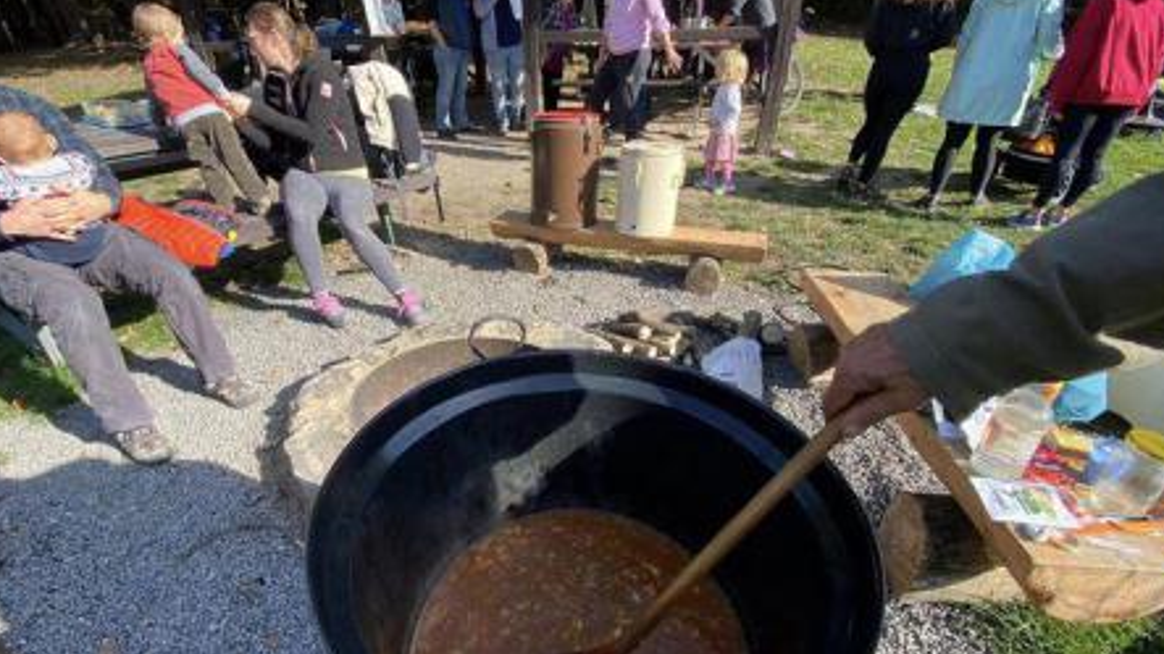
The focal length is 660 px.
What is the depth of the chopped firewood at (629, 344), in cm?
346.3
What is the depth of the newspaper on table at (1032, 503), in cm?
194.0
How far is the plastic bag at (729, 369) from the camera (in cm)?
334.8
